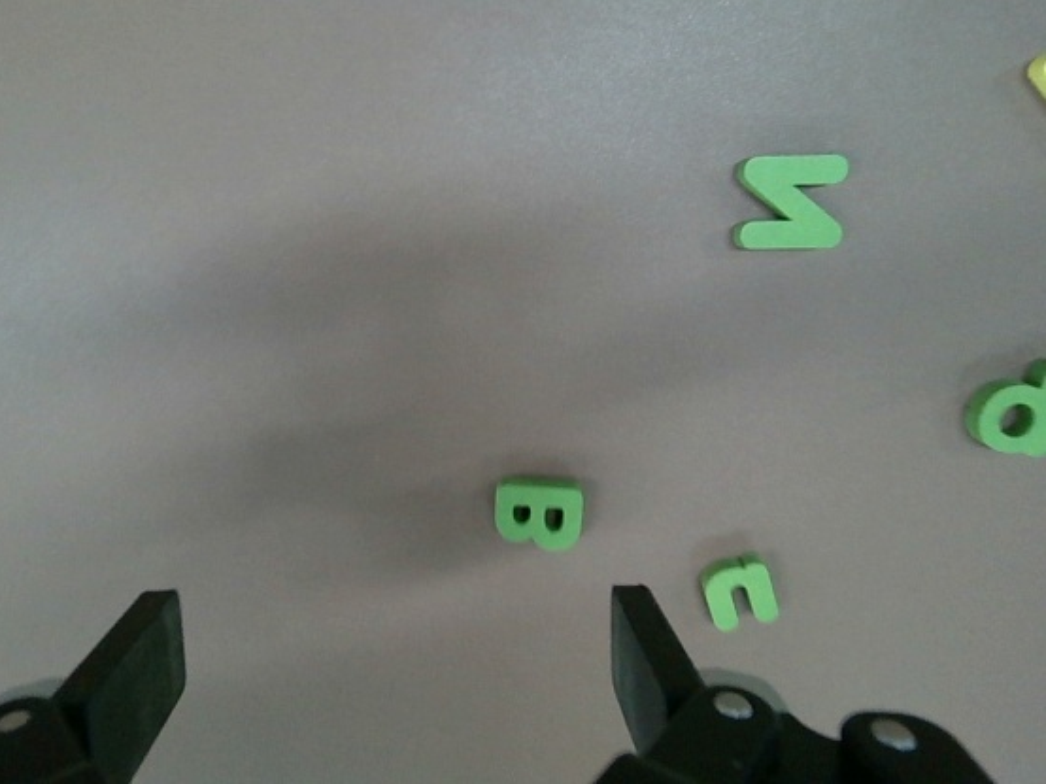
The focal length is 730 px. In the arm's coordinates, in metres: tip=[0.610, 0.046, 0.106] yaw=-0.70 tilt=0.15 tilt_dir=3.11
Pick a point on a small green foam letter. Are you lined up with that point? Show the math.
Small green foam letter: at (540, 511)
Going straight down, the gripper lands at: (447, 437)
Error right in the picture ≈ 0.035 m
Error up in the picture ≈ -0.024 m
Picture right, in the arm's axes = (cos(yaw), sin(yaw)) = (cos(-0.70), sin(-0.70)) = (0.765, -0.644)
Picture up, in the arm's axes = (-sin(yaw), cos(yaw)) = (0.644, 0.765)
Move = error right × picture right + error up × picture up = 0.035 × (0.765, -0.644) + (-0.024) × (0.644, 0.765) = (0.011, -0.041) m
Goal = tip + move = (0.610, 0.046) + (0.011, -0.041) = (0.621, 0.005) m
Length of the move = √(0.011² + (-0.041)²) = 0.042 m
Lined up (within 0.02 m)? 0.042 ≥ 0.02, so no
